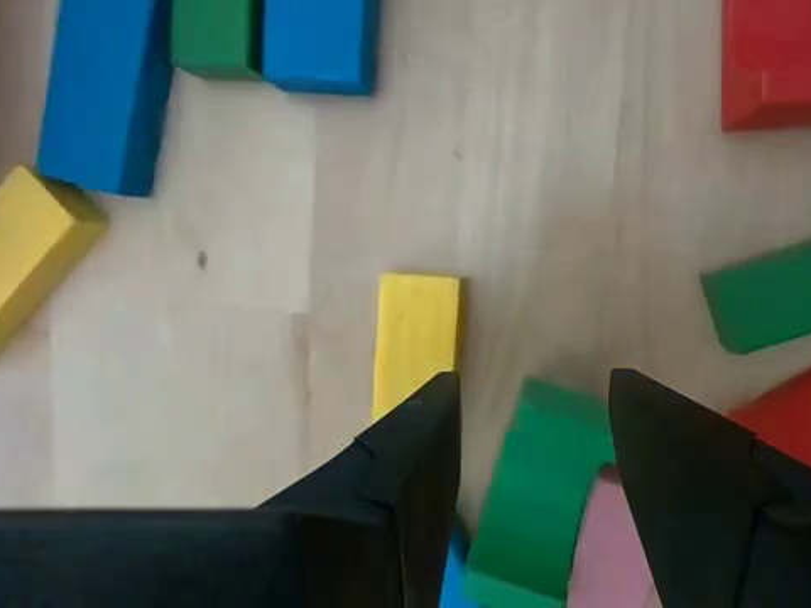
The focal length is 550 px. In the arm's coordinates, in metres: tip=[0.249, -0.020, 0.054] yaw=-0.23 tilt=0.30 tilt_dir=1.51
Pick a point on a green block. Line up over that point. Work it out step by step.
Green block: pixel (541, 473)
Going straight down, the gripper lands at: (526, 358)
Offset right in the image ≈ 0.004 m
Offset up in the image ≈ -0.030 m
Image right, in the arm's axes = (cos(yaw), sin(yaw)) = (cos(-0.23), sin(-0.23)) = (0.974, -0.228)
Image up, in the arm's axes = (-sin(yaw), cos(yaw)) = (0.228, 0.974)
Move = offset right × image right + offset up × image up = 0.004 × (0.974, -0.228) + (-0.030) × (0.228, 0.974) = (-0.003, -0.030) m
New position = tip + move = (0.249, -0.020) + (-0.003, -0.030) = (0.246, -0.050) m
Length of the move = √((-0.003)² + (-0.030)²) = 0.030 m
Lined up before the move (within 0.02 m)? 0.030 ≥ 0.02, so no
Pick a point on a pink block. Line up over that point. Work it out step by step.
Pink block: pixel (617, 541)
Going straight down, the gripper lands at: (526, 358)
Offset right in the image ≈ 0.030 m
Offset up in the image ≈ -0.059 m
Image right, in the arm's axes = (cos(yaw), sin(yaw)) = (cos(-0.23), sin(-0.23)) = (0.974, -0.228)
Image up, in the arm's axes = (-sin(yaw), cos(yaw)) = (0.228, 0.974)
Move = offset right × image right + offset up × image up = 0.030 × (0.974, -0.228) + (-0.059) × (0.228, 0.974) = (0.016, -0.064) m
New position = tip + move = (0.249, -0.020) + (0.016, -0.064) = (0.265, -0.084) m
Length of the move = √(0.016² + (-0.064)²) = 0.066 m
Lined up before the move (within 0.02 m)? 0.066 ≥ 0.02, so no
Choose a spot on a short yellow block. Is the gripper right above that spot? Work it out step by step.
Short yellow block: pixel (416, 335)
Going straight down, the gripper lands at: (526, 358)
Offset right in the image ≈ -0.032 m
Offset up in the image ≈ 0.009 m
Image right, in the arm's axes = (cos(yaw), sin(yaw)) = (cos(-0.23), sin(-0.23)) = (0.974, -0.228)
Image up, in the arm's axes = (-sin(yaw), cos(yaw)) = (0.228, 0.974)
Move = offset right × image right + offset up × image up = -0.032 × (0.974, -0.228) + 0.009 × (0.228, 0.974) = (-0.029, 0.016) m
New position = tip + move = (0.249, -0.020) + (-0.029, 0.016) = (0.220, -0.004) m
Length of the move = √((-0.029)² + 0.016²) = 0.033 m
Lined up (within 0.02 m)? 0.033 ≥ 0.02, so no
